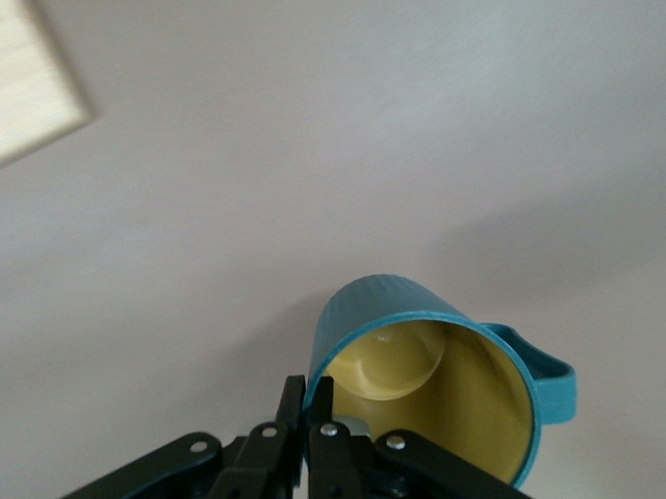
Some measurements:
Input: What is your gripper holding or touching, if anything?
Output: My gripper's fingers are at the rim of a blue mug with a yellow inside.
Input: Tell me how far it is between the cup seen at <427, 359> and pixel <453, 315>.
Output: It's about 8.6 cm.
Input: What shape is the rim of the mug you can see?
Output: Round, like a circle
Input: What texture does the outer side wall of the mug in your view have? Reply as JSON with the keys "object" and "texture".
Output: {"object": "mug", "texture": "fine ridges"}
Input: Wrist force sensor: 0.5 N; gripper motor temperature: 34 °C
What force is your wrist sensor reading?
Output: 0.5 N
